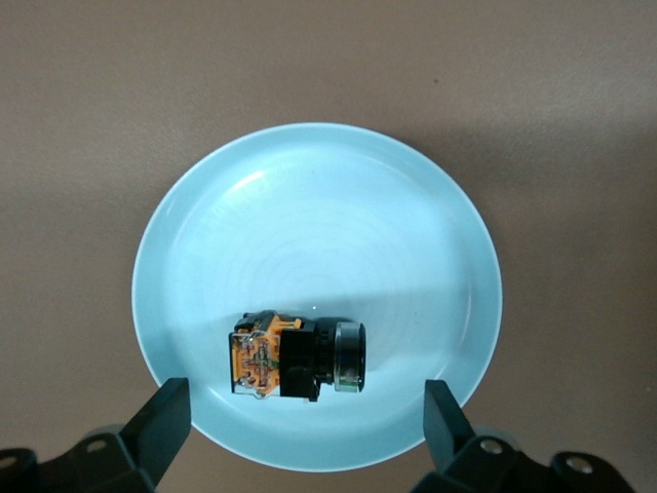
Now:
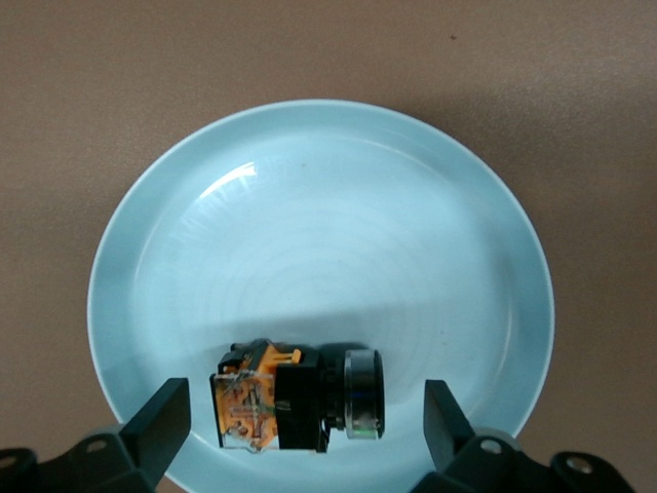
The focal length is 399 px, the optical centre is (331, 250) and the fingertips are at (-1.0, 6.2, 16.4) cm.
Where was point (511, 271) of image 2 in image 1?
[472, 270]
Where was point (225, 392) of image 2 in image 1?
[240, 347]
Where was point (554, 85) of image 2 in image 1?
[512, 123]
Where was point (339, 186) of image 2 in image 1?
[340, 191]
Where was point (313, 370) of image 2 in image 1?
[311, 335]
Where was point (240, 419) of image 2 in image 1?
[250, 370]
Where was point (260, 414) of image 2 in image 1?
[266, 367]
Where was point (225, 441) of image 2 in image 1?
[236, 388]
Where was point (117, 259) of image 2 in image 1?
[158, 239]
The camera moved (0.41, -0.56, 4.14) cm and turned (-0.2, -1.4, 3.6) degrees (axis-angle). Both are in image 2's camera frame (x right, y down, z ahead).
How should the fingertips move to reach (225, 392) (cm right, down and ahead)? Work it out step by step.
Match in image 1: (240, 347)
Lens distortion: small
Without the rotation = (240, 347) rotated by (0.2, 1.4, -3.6) degrees = (256, 350)
Shift in y = 350 − 392 = -42 px
Pixels from centre = 350 − 250 = 100 px
Depth = (focal length × move down − pixels from centre × move ahead) / shift = (399 × (-0.56) − 100 × 4.14) / (-42) = (-223.44 − 414) / (-42) = -637.44 / (-42) = 15.2 cm
Right of the camera = (x − centre x) × depth / focal length = (225 − 331) × 15.2 / 399 = -4.0 cm
Down from the camera = (y − centre y) × depth / focal length = (392 − 250) × 15.2 / 399 = 5.4 cm
From the fingertips = (right, down, depth) − fingertips = (-4.0, 5.4, 15.2) − (-1.0, 6.2, 16.4) = (-3.0, -0.8, -1.2) cm
Between the fingers? maybe
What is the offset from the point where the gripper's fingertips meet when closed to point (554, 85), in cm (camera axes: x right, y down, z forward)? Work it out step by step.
Match in image 1: (512, 123)
Lens distortion: small
Without the rotation = (512, 123) rotated by (0.2, 1.4, -3.6) degrees = (516, 108)
Shift in x = 516 − 554 = -38 px
Pixels from centre = 516 − 331 = 185 px
Depth = (focal length × move right − pixels from centre × move ahead) / shift = (399 × 0.41 − 185 × 4.14) / (-38) = (163.59 − 765.9) / (-38) = -602.31 / (-38) = 15.9 cm
Right of the camera = (x − centre x) × depth / focal length = (554 − 331) × 15.9 / 399 = 8.9 cm
Down from the camera = (y − centre y) × depth / focal length = (85 − 250) × 15.9 / 399 = -6.6 cm
From the fingertips = (right, down, depth) − fingertips = (8.9, -6.6, 15.9) − (-1.0, 6.2, 16.4) = (9.9, -12.8, -0.5) cm
Between the fingers? no
